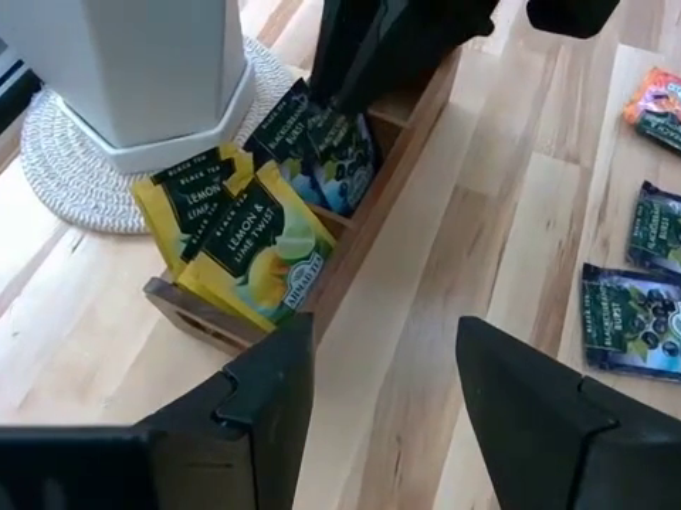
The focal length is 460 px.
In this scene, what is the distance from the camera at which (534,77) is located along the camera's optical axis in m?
0.359

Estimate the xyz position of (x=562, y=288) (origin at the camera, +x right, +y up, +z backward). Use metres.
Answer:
(0.135, -0.020, -0.276)

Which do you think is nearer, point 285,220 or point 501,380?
point 501,380

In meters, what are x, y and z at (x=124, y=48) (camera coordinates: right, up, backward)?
(-0.104, 0.099, -0.223)

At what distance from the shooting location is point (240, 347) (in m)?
0.228

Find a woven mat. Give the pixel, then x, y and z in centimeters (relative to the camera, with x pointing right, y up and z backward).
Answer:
[82,179], at (-17.1, 5.0, -30.8)

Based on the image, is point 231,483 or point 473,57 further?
point 473,57

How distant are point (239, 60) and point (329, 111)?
0.090 m

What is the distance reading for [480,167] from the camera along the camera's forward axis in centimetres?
31.9

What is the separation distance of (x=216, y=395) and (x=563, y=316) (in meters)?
0.252

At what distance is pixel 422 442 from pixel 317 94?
190mm

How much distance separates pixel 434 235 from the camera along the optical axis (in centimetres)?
29.4

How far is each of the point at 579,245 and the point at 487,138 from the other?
0.101 meters

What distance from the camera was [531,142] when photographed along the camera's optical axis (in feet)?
1.078

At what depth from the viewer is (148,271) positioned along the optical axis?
0.285 meters

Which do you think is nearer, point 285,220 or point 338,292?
point 285,220

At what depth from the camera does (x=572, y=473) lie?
61 millimetres

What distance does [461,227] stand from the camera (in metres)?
0.296
